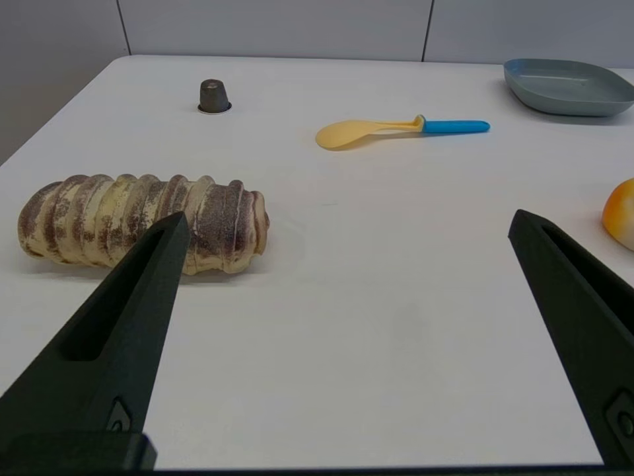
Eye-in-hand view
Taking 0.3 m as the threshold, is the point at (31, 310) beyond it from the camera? no
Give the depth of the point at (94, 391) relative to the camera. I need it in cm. 6.6 cm
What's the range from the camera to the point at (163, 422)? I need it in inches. 7.6 in
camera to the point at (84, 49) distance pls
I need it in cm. 57.5 cm
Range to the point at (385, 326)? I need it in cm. 23.8 cm
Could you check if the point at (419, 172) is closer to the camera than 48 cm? yes
